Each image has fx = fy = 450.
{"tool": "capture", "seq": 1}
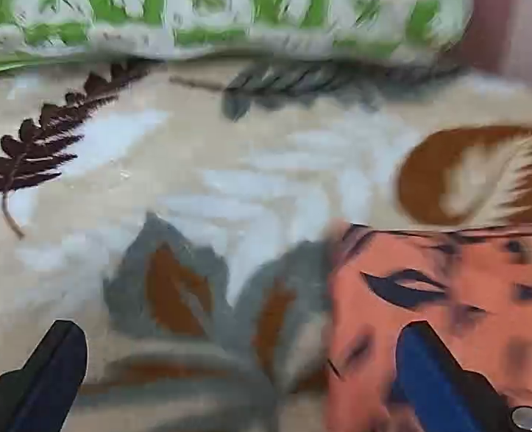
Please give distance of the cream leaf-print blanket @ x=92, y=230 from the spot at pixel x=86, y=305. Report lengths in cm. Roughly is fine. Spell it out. Four centimetres.
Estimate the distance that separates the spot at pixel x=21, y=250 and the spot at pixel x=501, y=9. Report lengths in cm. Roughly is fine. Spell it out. Forty centimetres.
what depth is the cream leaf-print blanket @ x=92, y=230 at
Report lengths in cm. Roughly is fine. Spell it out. Twenty-two centimetres.
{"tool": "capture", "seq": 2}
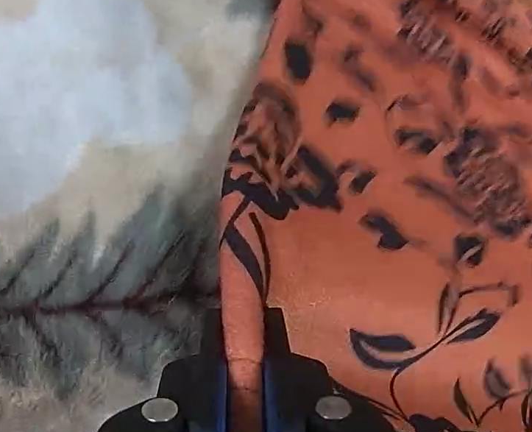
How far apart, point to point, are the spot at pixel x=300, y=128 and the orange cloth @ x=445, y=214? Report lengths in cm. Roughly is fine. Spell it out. Eight centimetres.
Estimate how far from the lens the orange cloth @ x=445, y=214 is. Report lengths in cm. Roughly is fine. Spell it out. Twenty centimetres.
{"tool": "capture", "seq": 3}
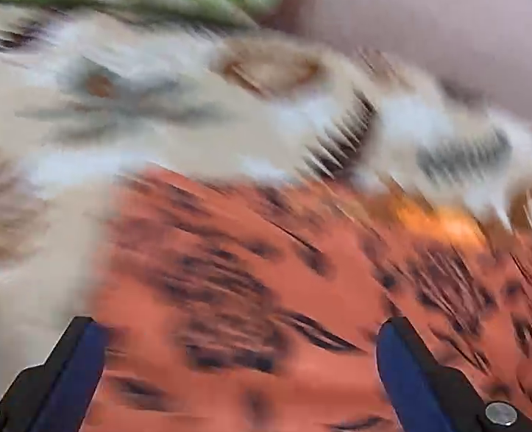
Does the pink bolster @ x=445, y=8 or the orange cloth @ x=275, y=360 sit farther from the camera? The pink bolster.
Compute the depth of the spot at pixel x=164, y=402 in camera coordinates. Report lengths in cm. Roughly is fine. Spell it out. Nineteen centimetres.
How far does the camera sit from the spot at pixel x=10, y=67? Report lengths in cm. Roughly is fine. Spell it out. Thirty-seven centimetres.
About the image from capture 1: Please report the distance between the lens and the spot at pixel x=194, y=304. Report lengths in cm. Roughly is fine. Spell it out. Twenty centimetres.
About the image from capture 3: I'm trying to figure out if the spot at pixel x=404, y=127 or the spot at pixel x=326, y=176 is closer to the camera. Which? The spot at pixel x=326, y=176.
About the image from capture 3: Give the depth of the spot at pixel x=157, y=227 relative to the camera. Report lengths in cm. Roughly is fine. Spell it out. Twenty-five centimetres.
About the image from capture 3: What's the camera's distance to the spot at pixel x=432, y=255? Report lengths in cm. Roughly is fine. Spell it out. Thirty-two centimetres.
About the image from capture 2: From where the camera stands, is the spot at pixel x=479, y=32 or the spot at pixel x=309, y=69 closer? The spot at pixel x=309, y=69.
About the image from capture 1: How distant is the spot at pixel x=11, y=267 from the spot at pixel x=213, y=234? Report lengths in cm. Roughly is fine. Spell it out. Eleven centimetres.
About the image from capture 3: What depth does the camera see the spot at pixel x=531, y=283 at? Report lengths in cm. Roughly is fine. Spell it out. Thirty-three centimetres.
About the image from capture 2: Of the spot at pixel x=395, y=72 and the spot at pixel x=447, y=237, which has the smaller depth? The spot at pixel x=447, y=237.
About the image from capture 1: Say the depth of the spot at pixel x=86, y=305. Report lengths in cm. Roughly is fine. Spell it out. Nineteen centimetres.
